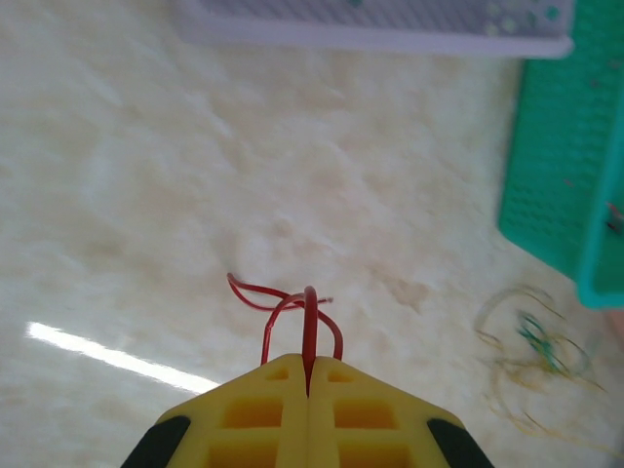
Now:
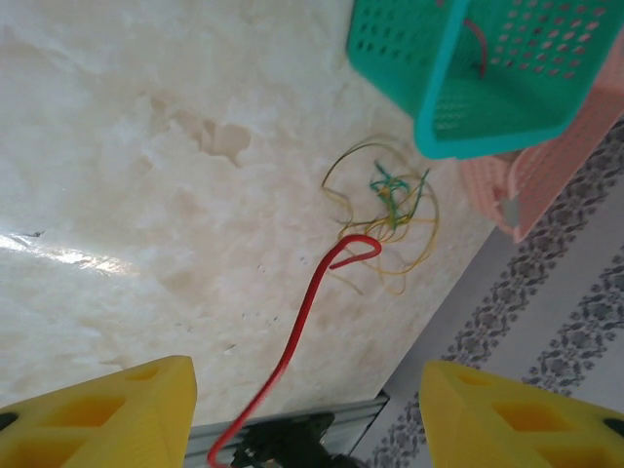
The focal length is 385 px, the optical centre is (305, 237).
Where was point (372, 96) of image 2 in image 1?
[519, 255]
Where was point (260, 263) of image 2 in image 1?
[429, 397]
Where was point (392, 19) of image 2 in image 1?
[539, 207]
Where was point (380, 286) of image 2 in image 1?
[536, 433]
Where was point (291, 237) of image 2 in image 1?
[454, 374]
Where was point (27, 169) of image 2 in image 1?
[297, 316]
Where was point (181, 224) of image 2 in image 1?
[376, 358]
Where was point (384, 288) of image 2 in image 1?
[541, 436]
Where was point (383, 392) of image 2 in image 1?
out of view
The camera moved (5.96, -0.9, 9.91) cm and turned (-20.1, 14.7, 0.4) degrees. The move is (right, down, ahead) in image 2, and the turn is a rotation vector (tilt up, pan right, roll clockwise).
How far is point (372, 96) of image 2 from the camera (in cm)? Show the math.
Match in image 1: (519, 255)
Lens distortion: small
Without the rotation = (519, 255) rotated by (20.1, -14.7, -0.4) degrees = (409, 120)
Parallax in x = 409 - 372 = 37 px
Pixels from centre = 409 - 305 = 104 px
Depth = (focal length * move right - pixels from centre * move ahead) / parallax = (385 * 5.96 - 104 * 9.91) / 37 = (2294.6 - 1030.64) / 37 = 1263.96 / 37 = 34.2 cm
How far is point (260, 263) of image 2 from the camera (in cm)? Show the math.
Match in image 1: (429, 397)
Lens distortion: small
Without the rotation = (429, 397) rotated by (20.1, -14.7, -0.4) degrees = (321, 249)
Parallax in x = 321 - 260 = 61 px
Pixels from centre = 321 - 305 = 16 px
Depth = (focal length * move right - pixels from centre * move ahead) / parallax = (385 * 5.96 - 16 * 9.91) / 61 = (2294.6 - 158.56) / 61 = 2136.04 / 61 = 35.0 cm
